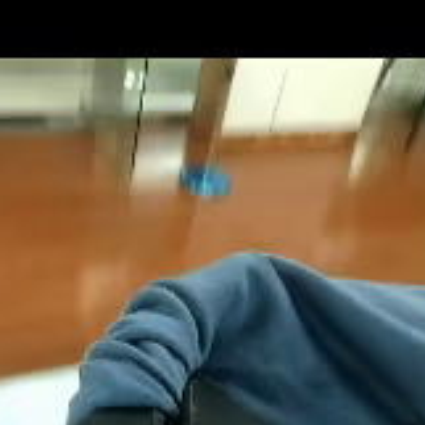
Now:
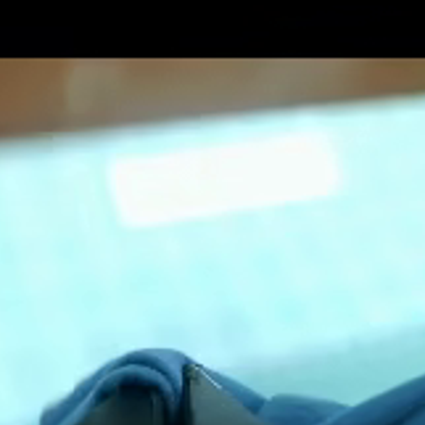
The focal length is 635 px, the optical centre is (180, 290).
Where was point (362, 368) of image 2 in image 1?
out of view
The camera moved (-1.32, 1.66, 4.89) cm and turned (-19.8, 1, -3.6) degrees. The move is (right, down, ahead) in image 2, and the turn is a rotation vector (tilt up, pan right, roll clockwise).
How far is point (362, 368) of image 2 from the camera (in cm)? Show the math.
Match in image 1: out of view, so can't triangulate
Estimated depth ≈ 72.3 cm
